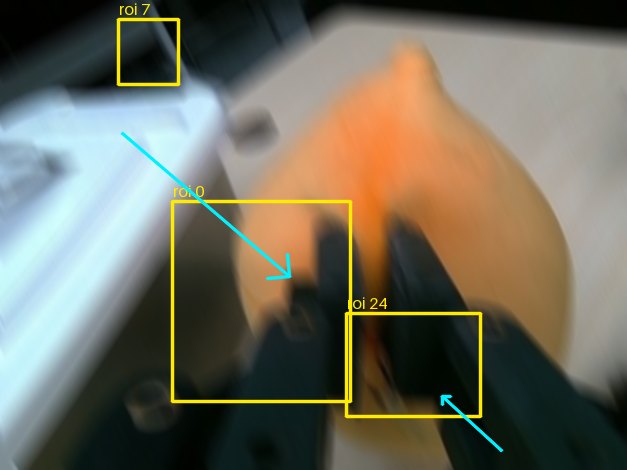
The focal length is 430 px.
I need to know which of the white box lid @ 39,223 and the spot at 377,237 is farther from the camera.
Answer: The white box lid @ 39,223
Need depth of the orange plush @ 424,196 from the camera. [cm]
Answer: 11.1 cm
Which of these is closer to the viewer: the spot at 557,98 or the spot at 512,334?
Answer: The spot at 512,334
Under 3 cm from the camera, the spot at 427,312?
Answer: No
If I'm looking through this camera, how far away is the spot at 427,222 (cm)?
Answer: 11.1 cm
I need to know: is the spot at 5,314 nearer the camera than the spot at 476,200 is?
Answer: No
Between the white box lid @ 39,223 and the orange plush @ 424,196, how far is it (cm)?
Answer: 16.7 cm
